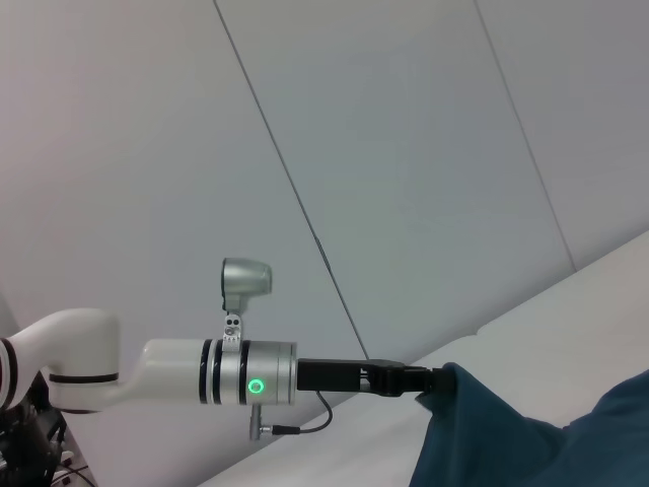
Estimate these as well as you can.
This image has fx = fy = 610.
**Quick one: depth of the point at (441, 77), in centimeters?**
approx. 92.3cm

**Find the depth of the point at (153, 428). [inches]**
approx. 32.1in

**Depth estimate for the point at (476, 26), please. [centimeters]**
approx. 93.3cm

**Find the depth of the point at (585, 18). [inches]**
approx. 38.6in

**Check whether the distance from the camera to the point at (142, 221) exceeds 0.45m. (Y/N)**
Y

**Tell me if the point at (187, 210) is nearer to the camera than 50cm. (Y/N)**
N

